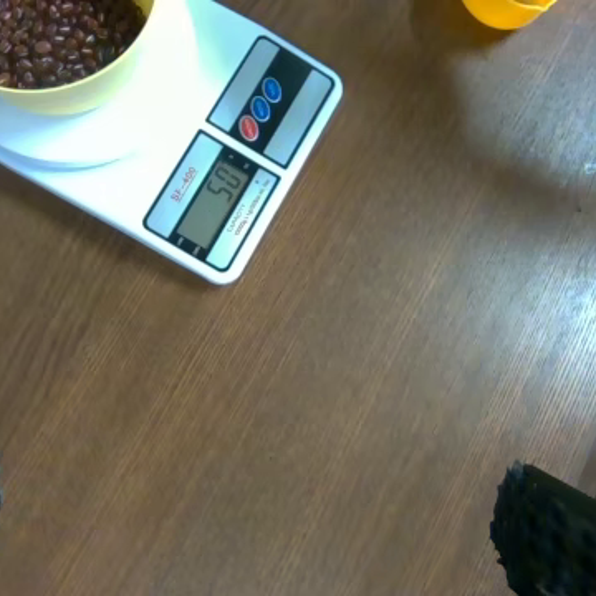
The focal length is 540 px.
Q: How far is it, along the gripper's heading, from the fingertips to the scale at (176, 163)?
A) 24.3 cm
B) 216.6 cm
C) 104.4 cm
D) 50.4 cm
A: A
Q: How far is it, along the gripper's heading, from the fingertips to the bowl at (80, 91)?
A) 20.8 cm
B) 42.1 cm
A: A
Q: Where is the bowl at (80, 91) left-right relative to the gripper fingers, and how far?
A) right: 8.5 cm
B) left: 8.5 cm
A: B
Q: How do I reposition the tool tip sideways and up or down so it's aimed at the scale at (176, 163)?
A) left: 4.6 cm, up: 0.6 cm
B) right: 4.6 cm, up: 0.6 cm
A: A
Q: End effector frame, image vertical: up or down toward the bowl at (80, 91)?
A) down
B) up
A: B
